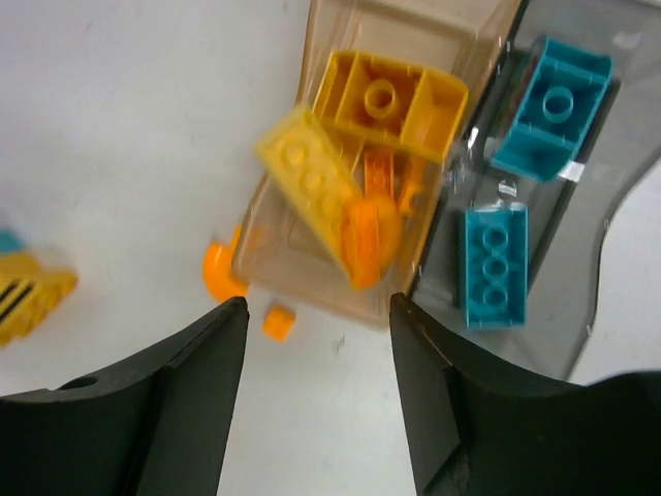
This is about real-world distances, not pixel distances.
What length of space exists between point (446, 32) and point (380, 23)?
3.6 cm

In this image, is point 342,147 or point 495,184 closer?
point 342,147

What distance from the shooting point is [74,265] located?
270 millimetres

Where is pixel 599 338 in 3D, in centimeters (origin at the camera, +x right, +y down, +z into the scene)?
(15.7, 5.2, 23.8)

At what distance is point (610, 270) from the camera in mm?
231

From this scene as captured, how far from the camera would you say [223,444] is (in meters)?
0.12

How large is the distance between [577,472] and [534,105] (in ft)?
0.60

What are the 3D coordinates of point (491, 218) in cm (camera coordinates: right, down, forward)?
(8.3, -1.7, 21.3)

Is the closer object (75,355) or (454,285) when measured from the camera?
(454,285)

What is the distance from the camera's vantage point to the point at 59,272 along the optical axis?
267mm

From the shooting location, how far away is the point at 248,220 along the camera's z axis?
0.19m

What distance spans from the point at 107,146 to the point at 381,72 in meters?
0.18

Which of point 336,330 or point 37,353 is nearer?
point 336,330

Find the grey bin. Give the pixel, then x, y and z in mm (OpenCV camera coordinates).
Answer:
[608,206], at (154, -25, 226)

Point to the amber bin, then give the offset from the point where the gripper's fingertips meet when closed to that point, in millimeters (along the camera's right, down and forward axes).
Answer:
[310, 285], offset (-9, 2, 104)

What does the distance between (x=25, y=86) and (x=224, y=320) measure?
0.803 feet

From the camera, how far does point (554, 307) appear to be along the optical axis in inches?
9.38

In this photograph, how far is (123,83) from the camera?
9.69 inches

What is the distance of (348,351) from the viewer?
0.26m
